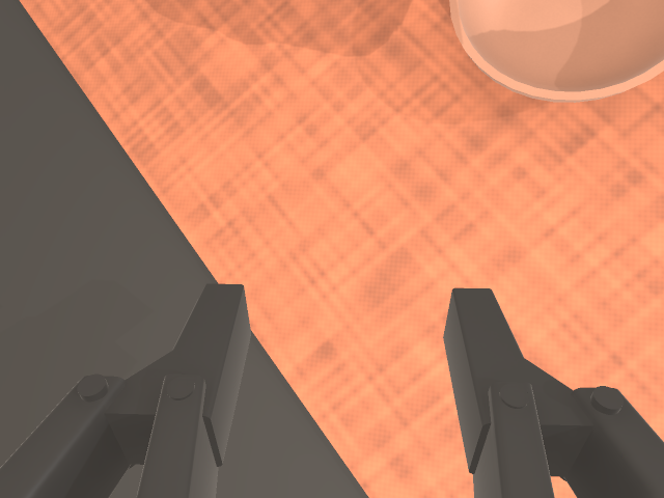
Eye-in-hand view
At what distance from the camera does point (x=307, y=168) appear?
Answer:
Approximately 0.211 m
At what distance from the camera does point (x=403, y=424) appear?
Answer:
Approximately 0.183 m
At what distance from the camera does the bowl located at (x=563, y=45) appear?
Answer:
Approximately 0.192 m
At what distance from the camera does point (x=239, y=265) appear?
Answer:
Approximately 0.209 m
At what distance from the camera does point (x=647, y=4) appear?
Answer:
Approximately 0.184 m
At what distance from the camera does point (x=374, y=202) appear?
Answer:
Approximately 0.201 m
